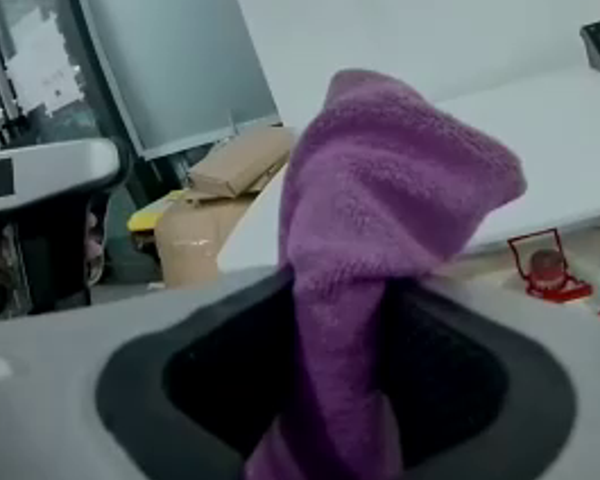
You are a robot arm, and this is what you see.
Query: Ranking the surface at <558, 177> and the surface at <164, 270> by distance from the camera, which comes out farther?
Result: The surface at <164, 270>.
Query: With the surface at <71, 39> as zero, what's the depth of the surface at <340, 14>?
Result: -47.9 centimetres.
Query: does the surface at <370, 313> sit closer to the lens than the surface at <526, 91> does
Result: Yes.
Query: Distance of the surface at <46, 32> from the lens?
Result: 137.0 centimetres.
